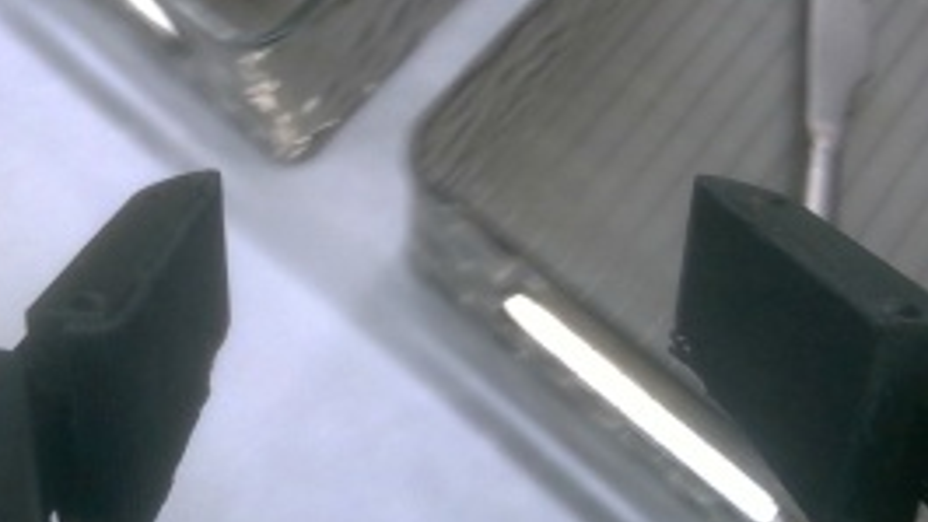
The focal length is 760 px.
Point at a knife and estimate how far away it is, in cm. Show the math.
Position in the image: (831, 50)
Edges: (807, 29), (870, 31)
Span in pixels = sqrt((870 - 807)**2 + (31 - 29)**2) = 63 px
True span ~ 2.0 cm
Distance from the camera = focal length * true span / span in pixels = 760 * 2.0 / 63 = 24.1 cm
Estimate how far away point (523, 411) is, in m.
0.210
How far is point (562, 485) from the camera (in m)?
0.204
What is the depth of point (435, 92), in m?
0.245
